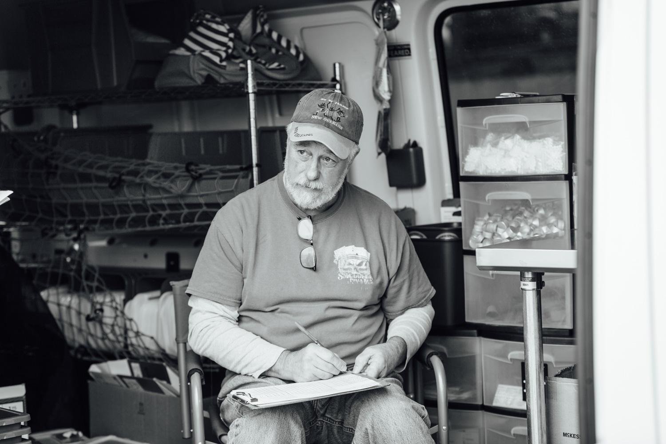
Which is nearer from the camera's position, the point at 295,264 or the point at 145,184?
the point at 295,264

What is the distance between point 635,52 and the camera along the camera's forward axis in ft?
4.16

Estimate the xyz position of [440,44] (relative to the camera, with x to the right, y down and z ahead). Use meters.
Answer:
(0.50, -0.83, 3.63)

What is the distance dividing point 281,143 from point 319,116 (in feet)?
3.54

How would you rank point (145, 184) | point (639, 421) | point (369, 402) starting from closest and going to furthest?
point (639, 421), point (369, 402), point (145, 184)

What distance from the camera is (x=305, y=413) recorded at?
2326 mm

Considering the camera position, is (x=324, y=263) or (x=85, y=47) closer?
(x=324, y=263)

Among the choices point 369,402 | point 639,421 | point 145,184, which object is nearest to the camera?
point 639,421

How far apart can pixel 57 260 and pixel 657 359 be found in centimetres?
364

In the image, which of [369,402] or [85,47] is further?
[85,47]

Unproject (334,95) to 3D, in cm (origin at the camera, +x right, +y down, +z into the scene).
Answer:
(1, -41, 253)

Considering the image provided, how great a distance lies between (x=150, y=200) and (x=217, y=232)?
1.09 metres

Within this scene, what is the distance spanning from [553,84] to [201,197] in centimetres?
163

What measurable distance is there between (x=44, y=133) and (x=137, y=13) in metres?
0.77

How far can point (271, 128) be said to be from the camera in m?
3.58

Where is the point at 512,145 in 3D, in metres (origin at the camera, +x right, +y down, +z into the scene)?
(0.70, -0.30, 3.01)

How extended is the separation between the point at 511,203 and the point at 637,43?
6.14 feet

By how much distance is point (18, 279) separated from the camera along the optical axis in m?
3.41

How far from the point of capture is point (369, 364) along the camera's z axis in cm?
235

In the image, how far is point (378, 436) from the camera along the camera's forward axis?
2176mm

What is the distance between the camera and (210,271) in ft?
8.03

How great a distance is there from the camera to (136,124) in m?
4.30

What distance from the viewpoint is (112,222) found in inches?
144
